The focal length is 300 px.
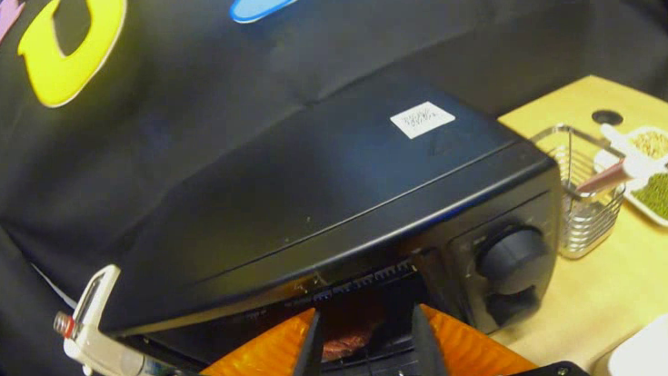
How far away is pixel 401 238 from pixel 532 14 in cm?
51.8

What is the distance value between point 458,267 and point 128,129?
0.483 m

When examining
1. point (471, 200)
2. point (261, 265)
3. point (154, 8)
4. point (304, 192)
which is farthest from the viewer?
point (154, 8)

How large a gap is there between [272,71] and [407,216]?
0.340 meters

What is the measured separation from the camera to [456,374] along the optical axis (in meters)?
0.070

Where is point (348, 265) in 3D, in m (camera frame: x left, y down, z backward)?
(-0.005, 0.034, -0.109)

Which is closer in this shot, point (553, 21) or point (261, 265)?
point (261, 265)

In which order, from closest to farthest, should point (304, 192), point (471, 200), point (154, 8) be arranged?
point (471, 200), point (304, 192), point (154, 8)

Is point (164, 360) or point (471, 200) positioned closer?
point (471, 200)

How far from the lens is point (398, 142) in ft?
0.508

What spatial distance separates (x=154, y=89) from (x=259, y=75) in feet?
0.545

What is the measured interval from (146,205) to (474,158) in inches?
20.26

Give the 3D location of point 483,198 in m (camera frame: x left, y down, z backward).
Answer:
(-0.055, 0.004, -0.098)

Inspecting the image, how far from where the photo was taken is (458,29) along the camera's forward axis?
344 millimetres

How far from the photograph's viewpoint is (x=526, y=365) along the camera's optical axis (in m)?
0.063

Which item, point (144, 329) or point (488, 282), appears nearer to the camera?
point (488, 282)

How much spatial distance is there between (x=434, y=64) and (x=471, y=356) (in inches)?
16.36

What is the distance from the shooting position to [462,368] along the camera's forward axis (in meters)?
0.073

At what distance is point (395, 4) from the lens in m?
0.323

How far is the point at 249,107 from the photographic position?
386 millimetres

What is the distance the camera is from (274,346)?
0.099 meters

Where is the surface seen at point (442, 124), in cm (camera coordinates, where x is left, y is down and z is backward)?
(-5.8, -3.9, -14.7)

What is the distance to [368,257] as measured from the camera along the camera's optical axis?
4.22 inches
